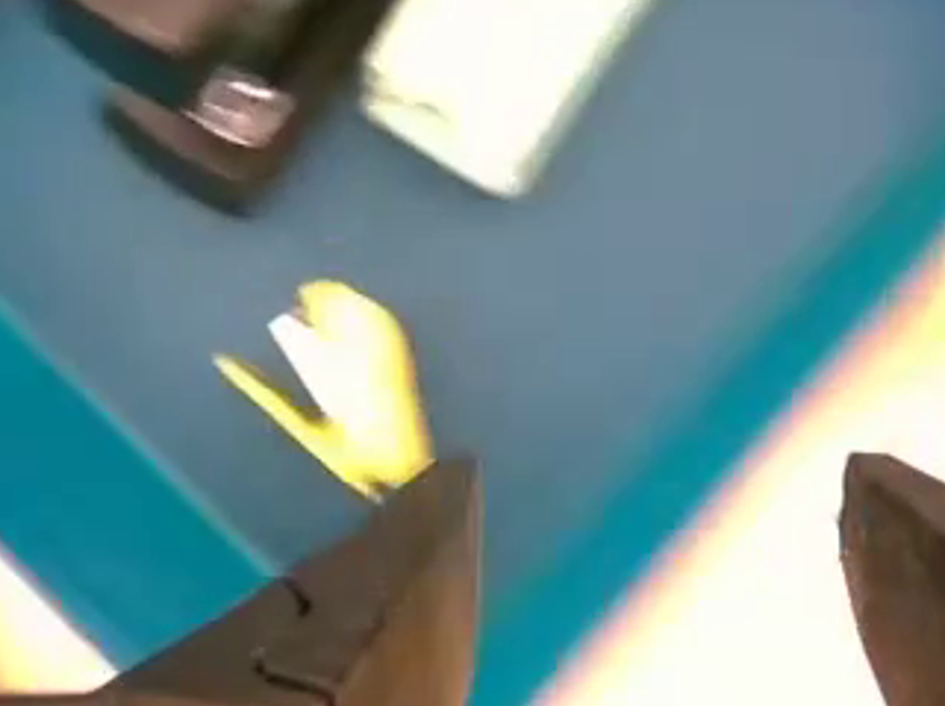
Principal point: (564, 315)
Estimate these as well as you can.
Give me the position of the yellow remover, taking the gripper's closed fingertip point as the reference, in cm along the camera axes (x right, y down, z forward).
[-5.3, -0.7, 7.5]

